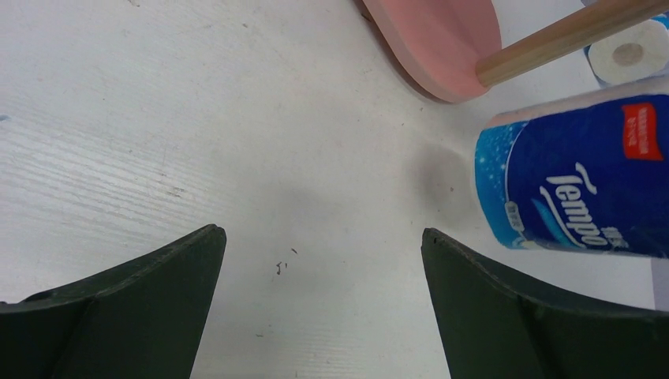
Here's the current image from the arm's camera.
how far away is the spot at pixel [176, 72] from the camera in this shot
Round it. The spot at pixel [176, 72] sits 8 inches from the camera.
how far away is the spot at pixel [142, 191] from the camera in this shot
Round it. The spot at pixel [142, 191] sits 8 inches from the camera.
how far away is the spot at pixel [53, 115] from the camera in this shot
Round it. The spot at pixel [53, 115] sits 7 inches from the camera.
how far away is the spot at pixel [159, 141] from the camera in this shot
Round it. The spot at pixel [159, 141] sits 8 inches from the camera.
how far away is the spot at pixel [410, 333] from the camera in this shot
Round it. The spot at pixel [410, 333] sits 11 inches from the camera.
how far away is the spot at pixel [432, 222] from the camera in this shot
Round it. The spot at pixel [432, 222] sits 13 inches from the camera.
